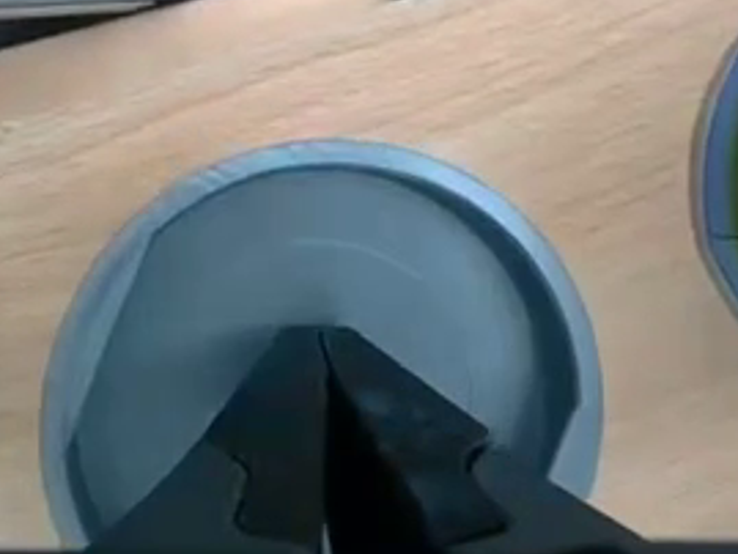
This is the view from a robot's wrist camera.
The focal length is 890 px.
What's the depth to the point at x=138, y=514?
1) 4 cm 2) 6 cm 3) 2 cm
2
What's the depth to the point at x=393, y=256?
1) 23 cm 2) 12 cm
2
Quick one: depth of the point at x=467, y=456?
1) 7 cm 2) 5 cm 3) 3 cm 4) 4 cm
1
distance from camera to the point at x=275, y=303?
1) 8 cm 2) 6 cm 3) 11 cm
3
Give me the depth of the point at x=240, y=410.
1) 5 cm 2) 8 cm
2
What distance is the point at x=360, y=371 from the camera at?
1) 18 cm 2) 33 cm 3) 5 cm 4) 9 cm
4
